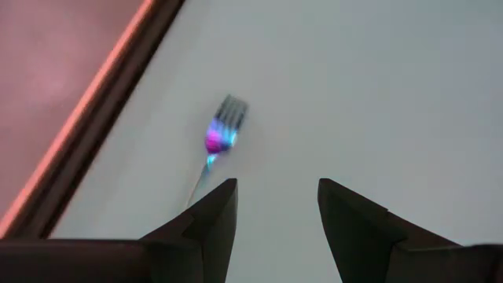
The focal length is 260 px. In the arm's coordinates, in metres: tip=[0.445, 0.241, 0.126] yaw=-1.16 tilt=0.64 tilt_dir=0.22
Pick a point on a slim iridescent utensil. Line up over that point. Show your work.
Slim iridescent utensil: pixel (225, 123)
Going straight down, the gripper lands at: (245, 203)
Offset right in the picture ≈ -0.021 m
Offset up in the picture ≈ 0.071 m
Picture right, in the arm's axes = (cos(yaw), sin(yaw)) = (cos(-1.16), sin(-1.16)) = (0.399, -0.917)
Picture up, in the arm's axes = (-sin(yaw), cos(yaw)) = (0.917, 0.399)
Move = offset right * picture right + offset up * picture up = -0.021 * (0.399, -0.917) + 0.071 * (0.917, 0.399) = (0.057, 0.048) m
Target = tip + move = (0.445, 0.241) + (0.057, 0.048) = (0.502, 0.289) m
Length of the move = sqrt(0.057^2 + 0.048^2) = 0.075 m
Lined up before the move (within 0.02 m)? 0.075 >= 0.02, so no
